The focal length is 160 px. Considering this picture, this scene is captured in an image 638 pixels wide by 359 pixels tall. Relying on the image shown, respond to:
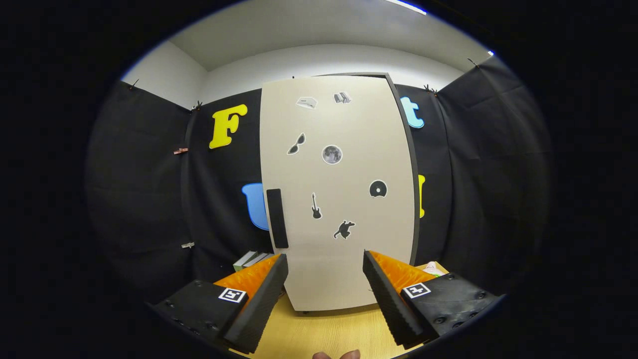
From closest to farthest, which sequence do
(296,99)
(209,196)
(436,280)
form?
1. (436,280)
2. (296,99)
3. (209,196)

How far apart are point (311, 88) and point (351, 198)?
33.2 centimetres

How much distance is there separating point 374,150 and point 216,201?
3.024 ft

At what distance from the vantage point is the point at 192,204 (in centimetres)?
81.6

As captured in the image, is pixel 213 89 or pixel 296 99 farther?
pixel 213 89

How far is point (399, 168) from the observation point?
35.8cm

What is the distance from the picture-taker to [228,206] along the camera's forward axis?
2.785ft

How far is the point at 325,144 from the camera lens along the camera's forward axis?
0.352 metres

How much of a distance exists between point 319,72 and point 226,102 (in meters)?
0.721

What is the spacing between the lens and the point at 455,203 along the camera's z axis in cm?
85.6

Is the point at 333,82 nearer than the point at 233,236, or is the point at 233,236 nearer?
the point at 333,82

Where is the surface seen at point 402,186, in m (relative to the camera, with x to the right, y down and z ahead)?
(0.191, 0.002, 0.358)

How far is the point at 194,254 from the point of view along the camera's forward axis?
0.776m

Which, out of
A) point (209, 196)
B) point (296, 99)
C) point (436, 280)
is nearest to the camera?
point (436, 280)

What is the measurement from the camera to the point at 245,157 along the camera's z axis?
0.857 m

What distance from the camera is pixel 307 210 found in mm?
352

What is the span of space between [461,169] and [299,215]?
1.088 meters

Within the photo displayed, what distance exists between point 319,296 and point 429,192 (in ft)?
3.106

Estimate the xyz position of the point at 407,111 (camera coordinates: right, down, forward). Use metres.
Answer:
(0.565, -0.571, 0.881)

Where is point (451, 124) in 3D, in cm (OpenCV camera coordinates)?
(91.5, -49.9, 81.5)

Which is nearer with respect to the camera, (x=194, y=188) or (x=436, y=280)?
(x=436, y=280)

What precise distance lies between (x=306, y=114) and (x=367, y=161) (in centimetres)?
18.9

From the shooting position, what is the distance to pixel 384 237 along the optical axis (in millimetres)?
357
